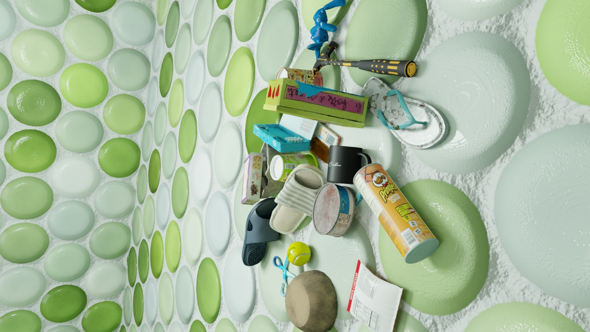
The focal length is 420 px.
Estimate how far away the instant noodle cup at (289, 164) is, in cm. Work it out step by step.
Edge pixels: (269, 168), (318, 165)
True span parallel to the image plane ≈ 13.8 cm
Span in the image = √((318 − 269)² + (168 − 165)²) = 49 px
Distance from the camera = focal length × true span ÷ span in the image = 420 × 13.8 ÷ 49 = 118.3 cm
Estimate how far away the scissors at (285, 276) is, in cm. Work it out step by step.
Edge pixels: (274, 256), (284, 296)
True span parallel to the image plane ≈ 12.6 cm
Span in the image = √((284 − 274)² + (296 − 256)²) = 41 px
Distance from the camera = focal length × true span ÷ span in the image = 420 × 12.6 ÷ 41 = 129.1 cm
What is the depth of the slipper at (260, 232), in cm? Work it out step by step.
Edge pixels: (267, 198), (257, 263)
True span parallel to the image plane ≈ 20.4 cm
Span in the image = √((267 − 257)² + (263 − 198)²) = 66 px
Distance from the camera = focal length × true span ÷ span in the image = 420 × 20.4 ÷ 66 = 129.8 cm
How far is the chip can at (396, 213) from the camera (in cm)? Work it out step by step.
Edge pixels: (365, 165), (426, 257)
True span parallel to the image plane ≈ 23.0 cm
Span in the image = √((426 − 365)² + (257 − 165)²) = 110 px
Distance from the camera = focal length × true span ÷ span in the image = 420 × 23.0 ÷ 110 = 87.8 cm
